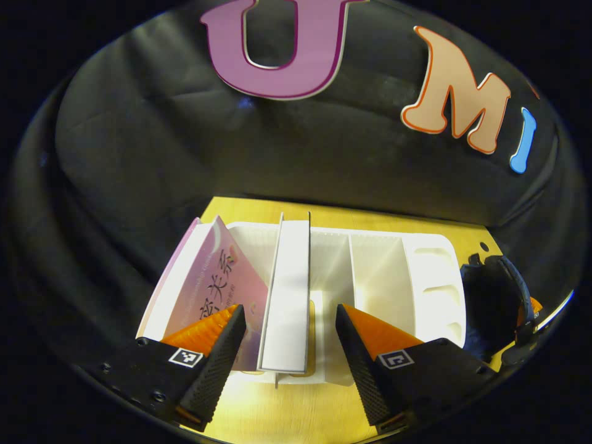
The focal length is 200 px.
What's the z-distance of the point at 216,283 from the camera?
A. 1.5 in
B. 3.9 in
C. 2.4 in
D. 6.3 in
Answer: D. 6.3 in
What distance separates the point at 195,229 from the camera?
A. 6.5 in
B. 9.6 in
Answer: A. 6.5 in
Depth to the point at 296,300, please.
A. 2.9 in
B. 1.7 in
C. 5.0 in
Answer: C. 5.0 in
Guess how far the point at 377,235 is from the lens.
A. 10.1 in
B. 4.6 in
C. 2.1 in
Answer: A. 10.1 in
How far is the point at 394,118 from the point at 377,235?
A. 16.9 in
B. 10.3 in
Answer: B. 10.3 in
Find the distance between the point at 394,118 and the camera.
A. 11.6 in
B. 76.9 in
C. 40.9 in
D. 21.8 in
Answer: A. 11.6 in
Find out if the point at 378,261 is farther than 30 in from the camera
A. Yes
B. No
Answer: B. No
